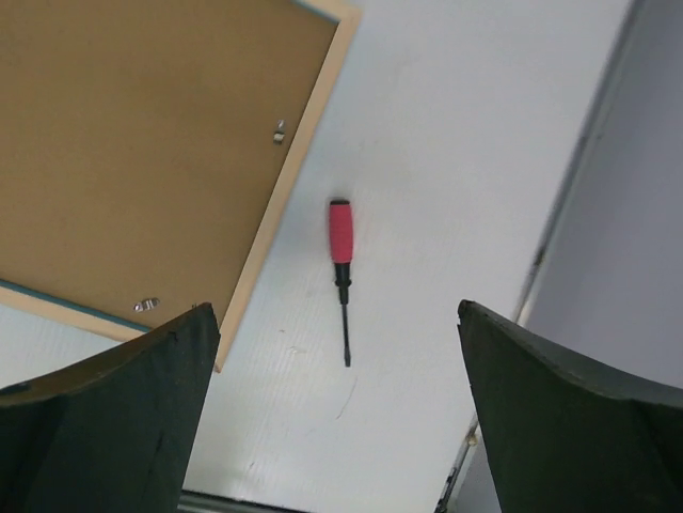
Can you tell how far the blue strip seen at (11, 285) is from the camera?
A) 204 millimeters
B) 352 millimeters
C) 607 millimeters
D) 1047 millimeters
B
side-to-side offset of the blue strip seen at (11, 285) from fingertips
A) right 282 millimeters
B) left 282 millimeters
B
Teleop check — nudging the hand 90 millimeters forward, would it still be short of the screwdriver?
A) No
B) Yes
B
